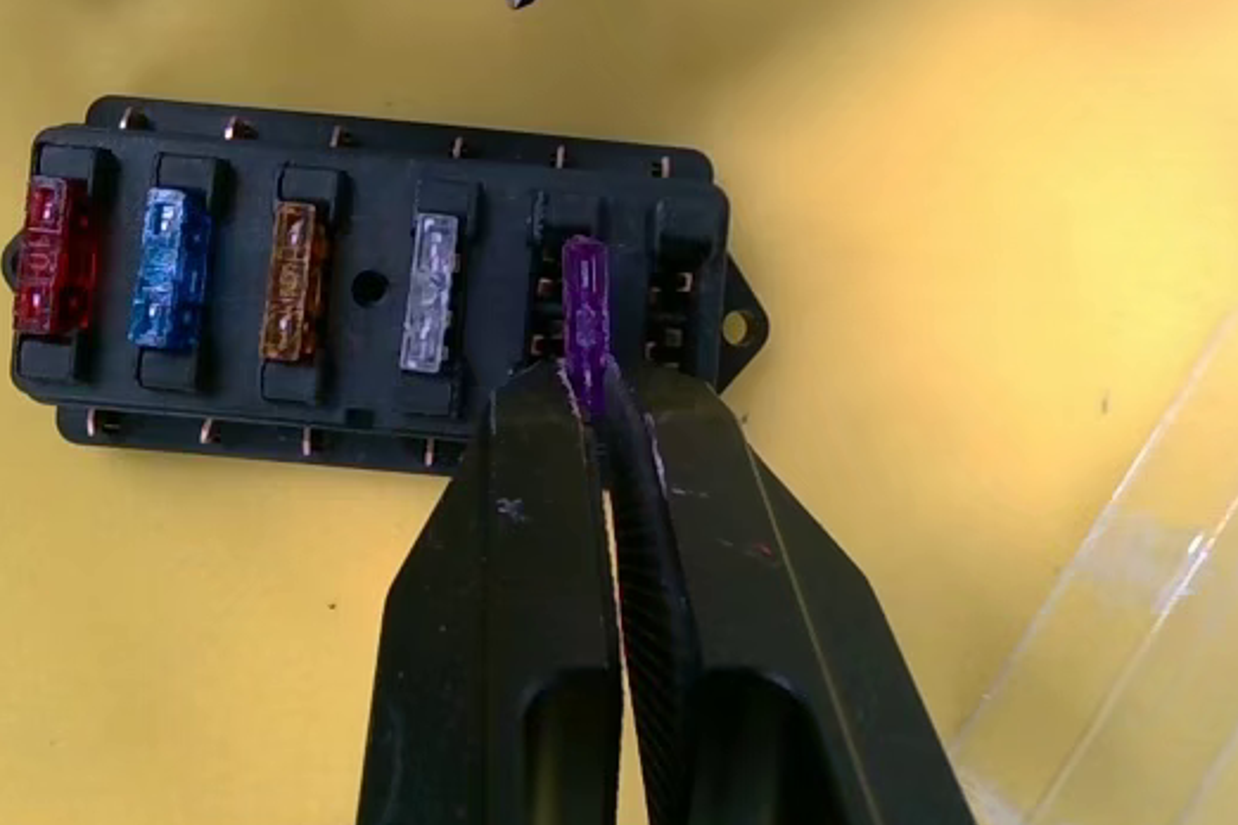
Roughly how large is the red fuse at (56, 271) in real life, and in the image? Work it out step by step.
Real span ~ 2.0 cm
Edge pixels: (50, 334), (66, 181)
Apparent span = sqrt((66 - 50)**2 + (334 - 181)**2) = 154 px
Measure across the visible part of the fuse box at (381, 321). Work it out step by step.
Real span ~ 5.0 cm
Edge pixels: (369, 465), (398, 125)
Apparent span = sqrt((398 - 369)**2 + (465 - 125)**2) = 341 px
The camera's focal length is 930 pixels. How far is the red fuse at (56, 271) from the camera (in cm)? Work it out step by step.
Depth = focal length * real span / apparent span = 930 * 2.0 / 154 = 12.1 cm
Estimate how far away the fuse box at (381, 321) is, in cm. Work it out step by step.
Depth = focal length * real span / apparent span = 930 * 5.0 / 341 = 13.6 cm
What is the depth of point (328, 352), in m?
0.126
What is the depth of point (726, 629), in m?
0.060
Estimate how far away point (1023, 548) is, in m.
0.145
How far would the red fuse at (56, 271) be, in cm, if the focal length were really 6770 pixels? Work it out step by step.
Depth = focal length * real span / apparent span = 6770 * 2.0 / 154 = 87.9 cm
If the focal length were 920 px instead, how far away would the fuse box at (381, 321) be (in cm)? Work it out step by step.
Depth = focal length * real span / apparent span = 920 * 5.0 / 341 = 13.5 cm
